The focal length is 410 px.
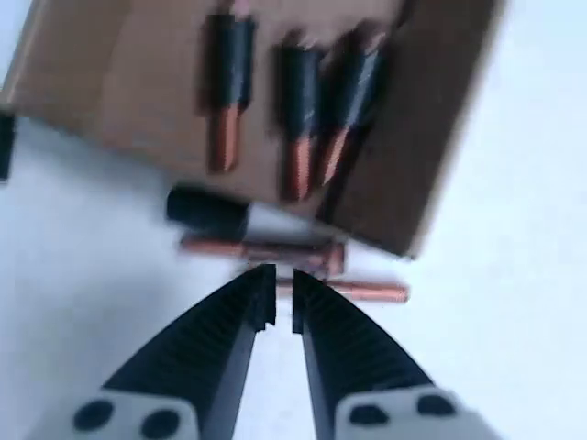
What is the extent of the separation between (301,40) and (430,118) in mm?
67

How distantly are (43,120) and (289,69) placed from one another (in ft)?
0.32

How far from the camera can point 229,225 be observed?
0.581ft

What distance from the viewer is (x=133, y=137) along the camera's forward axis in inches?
7.46

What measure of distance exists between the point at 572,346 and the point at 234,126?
183 millimetres

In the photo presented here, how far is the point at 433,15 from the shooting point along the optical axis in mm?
168

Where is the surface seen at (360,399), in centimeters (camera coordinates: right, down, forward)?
(1.1, 3.4, 7.9)

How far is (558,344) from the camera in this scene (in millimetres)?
189

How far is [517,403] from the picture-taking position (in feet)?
0.62

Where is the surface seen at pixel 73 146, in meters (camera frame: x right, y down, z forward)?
(-0.105, -0.034, 0.191)

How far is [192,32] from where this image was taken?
0.19 meters

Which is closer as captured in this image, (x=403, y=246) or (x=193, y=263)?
(x=403, y=246)

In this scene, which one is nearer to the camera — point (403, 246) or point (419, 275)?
point (403, 246)

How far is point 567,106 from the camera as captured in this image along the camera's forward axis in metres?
0.19

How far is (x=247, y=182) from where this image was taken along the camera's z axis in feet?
0.62

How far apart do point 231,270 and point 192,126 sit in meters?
0.07

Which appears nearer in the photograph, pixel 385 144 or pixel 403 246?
pixel 403 246

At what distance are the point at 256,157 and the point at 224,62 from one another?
42 millimetres

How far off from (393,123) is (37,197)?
0.16 meters

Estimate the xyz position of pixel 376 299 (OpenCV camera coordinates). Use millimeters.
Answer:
(34, 36, 187)

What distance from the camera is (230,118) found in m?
0.18
